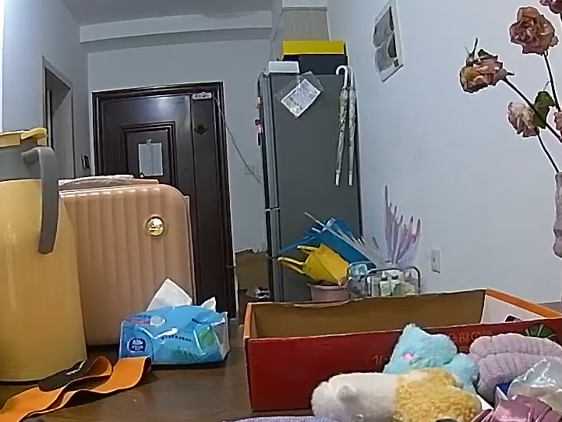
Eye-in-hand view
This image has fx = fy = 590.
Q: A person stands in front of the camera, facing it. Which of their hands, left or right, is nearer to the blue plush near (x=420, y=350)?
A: left
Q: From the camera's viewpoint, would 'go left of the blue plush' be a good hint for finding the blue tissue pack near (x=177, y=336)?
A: yes
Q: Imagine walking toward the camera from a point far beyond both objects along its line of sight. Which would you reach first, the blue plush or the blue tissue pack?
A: the blue tissue pack
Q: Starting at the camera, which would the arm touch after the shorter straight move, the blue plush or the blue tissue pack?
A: the blue plush
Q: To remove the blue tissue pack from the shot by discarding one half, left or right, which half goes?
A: left
